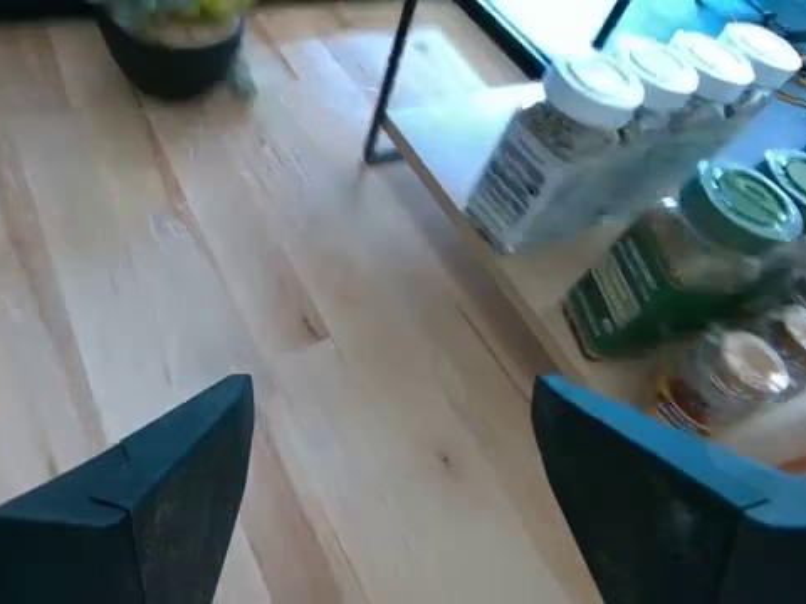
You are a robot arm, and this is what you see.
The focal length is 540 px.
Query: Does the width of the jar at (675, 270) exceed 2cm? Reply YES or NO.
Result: YES.
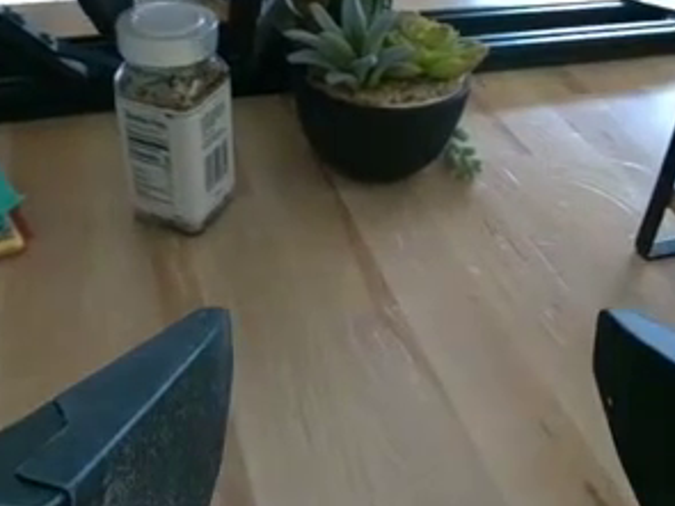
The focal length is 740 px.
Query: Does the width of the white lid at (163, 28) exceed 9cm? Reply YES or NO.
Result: NO.
